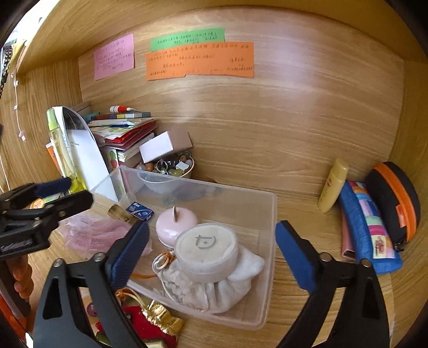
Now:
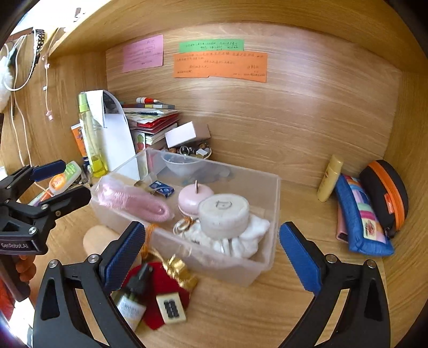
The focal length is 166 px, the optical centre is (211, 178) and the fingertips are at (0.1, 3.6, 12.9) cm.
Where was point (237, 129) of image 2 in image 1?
[222, 134]
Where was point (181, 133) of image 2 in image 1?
[157, 145]
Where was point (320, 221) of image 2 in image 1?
[323, 237]
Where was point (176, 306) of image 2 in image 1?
out of view
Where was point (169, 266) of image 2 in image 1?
[149, 312]
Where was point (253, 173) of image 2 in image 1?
[243, 191]
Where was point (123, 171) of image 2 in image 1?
[100, 190]
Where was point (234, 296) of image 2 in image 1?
[226, 337]
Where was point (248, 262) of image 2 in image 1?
[236, 322]
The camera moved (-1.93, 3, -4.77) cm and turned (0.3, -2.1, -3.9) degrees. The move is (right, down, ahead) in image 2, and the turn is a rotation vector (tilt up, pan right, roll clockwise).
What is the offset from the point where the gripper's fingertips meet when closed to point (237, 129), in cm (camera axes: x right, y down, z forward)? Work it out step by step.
Match in image 1: (222, 134)
Lens distortion: small
With the camera's turn undone = (222, 134) rotated by (-0.3, 2.1, 3.9) degrees = (231, 136)
Disparity in y = 136 - 129 = 7 px, too small to triangulate
Depth ≈ 34.6 cm
Right of the camera ≈ 5.6 cm
Down from the camera ≈ -10.6 cm
Offset = (right, down, depth) - fingertips = (5.6, -10.6, 34.6) - (0.1, 3.6, 12.9) = (5.5, -14.2, 21.7) cm
Would closing now pinch that exact spot? no
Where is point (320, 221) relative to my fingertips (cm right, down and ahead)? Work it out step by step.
Match in image 1: (323, 237)
Lens distortion: too large to triangulate
Depth ≈ 25.7 cm
Right of the camera ≈ 20.7 cm
Down from the camera ≈ 8.2 cm
Offset = (right, down, depth) - fingertips = (20.7, 8.2, 25.7) - (0.1, 3.6, 12.9) = (20.6, 4.6, 12.8) cm
Would closing now pinch that exact spot? no
